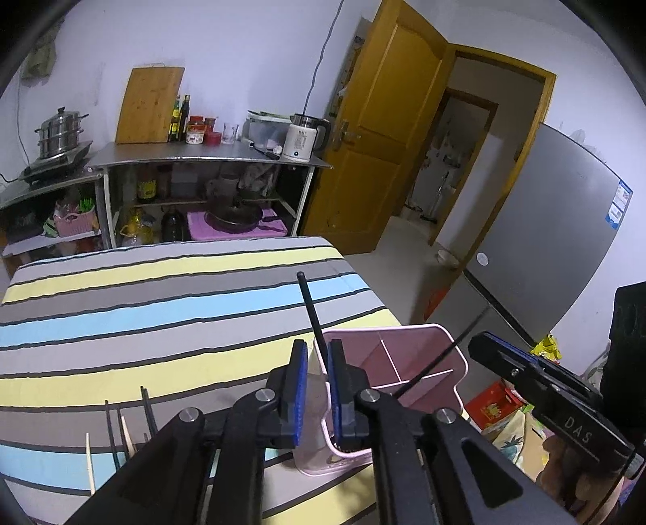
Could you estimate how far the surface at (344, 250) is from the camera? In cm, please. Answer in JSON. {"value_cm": 194.1}
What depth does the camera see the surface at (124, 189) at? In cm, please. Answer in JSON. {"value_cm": 91.2}
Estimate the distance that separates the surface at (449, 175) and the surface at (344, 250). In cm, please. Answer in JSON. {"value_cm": 280.2}
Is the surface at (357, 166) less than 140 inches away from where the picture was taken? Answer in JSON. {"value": true}
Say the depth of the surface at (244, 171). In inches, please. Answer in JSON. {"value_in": 51.2}
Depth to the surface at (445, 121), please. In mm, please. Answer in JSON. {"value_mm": 2599}
